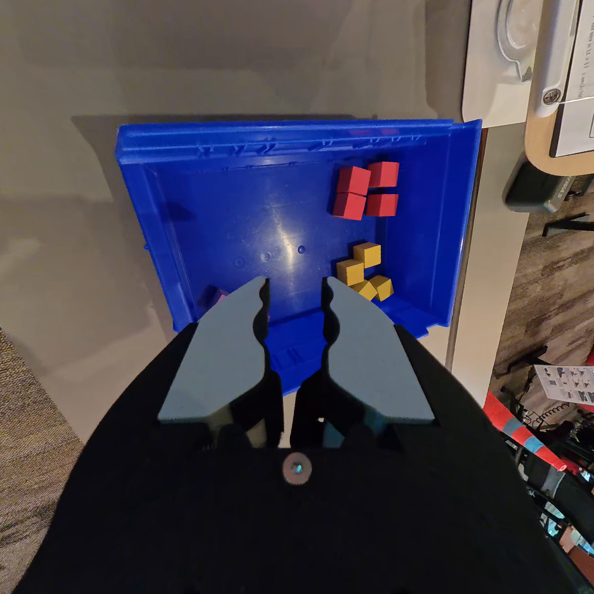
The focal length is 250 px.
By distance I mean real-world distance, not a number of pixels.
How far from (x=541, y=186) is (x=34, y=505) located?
1814 mm

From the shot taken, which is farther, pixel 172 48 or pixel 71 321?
pixel 71 321

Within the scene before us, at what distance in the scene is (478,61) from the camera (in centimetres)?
31.2

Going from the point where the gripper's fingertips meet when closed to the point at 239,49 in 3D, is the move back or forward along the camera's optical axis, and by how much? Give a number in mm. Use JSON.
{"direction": "forward", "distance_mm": 71}

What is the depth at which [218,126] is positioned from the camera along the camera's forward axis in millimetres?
143

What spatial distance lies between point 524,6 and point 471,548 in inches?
21.07

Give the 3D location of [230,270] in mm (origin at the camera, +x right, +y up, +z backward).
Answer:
(-73, 29, -273)

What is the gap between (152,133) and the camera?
0.133 meters

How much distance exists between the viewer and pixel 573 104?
236mm

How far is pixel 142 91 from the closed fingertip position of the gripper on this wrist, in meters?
0.207

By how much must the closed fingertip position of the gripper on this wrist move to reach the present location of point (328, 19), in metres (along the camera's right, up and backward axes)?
(0.030, 0.253, -0.091)

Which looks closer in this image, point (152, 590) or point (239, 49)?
point (152, 590)

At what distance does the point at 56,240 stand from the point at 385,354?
270 millimetres

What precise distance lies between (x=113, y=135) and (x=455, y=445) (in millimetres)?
287

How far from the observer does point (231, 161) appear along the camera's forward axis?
0.227 m

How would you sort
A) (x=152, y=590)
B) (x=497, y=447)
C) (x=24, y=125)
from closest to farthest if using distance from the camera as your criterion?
(x=152, y=590) < (x=497, y=447) < (x=24, y=125)

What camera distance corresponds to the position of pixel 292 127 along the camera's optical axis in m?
0.158

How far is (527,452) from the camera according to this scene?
2116 millimetres

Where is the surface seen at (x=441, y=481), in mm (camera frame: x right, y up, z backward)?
(28, -36, -48)

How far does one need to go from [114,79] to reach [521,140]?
0.541m

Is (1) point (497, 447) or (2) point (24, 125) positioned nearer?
(1) point (497, 447)

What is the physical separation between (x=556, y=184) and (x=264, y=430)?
548 millimetres

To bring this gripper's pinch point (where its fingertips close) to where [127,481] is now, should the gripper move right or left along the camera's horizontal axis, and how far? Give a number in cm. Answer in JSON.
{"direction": "left", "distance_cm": 3.4}

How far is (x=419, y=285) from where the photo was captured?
0.319m

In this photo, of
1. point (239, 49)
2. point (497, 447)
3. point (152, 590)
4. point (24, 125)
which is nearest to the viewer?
point (152, 590)

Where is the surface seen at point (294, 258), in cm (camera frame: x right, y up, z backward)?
(-0.2, 4.6, -30.1)

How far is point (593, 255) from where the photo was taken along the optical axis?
2.271 metres
